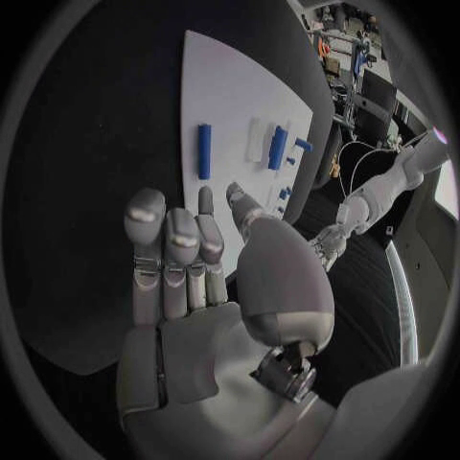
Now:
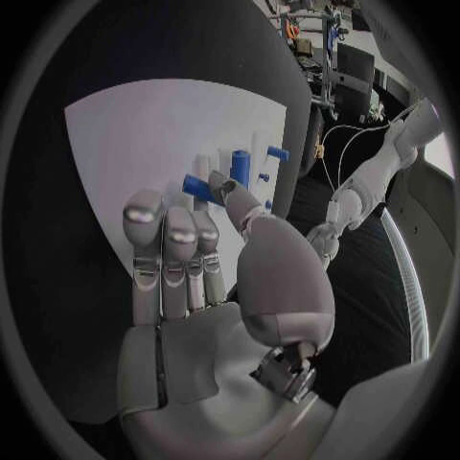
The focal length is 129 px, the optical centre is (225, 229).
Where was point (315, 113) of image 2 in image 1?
[336, 131]
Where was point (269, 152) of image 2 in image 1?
[296, 142]
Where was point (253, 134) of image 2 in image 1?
[287, 120]
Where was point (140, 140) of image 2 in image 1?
[222, 81]
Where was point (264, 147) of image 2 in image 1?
[293, 135]
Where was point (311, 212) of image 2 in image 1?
[320, 226]
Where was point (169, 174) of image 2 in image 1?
[232, 116]
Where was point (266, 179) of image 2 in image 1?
[292, 163]
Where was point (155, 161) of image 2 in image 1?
[227, 101]
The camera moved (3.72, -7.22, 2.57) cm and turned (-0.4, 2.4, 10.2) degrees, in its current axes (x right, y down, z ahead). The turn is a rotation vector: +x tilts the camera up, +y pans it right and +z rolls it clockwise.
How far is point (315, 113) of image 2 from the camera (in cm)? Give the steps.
Same point in image 1: (336, 131)
Lens distortion: too large to triangulate
Depth by eye ≈ 89.3 cm
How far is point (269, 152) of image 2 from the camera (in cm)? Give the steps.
Same point in image 1: (296, 142)
Lens distortion: too large to triangulate
Depth by eye ≈ 22.7 cm
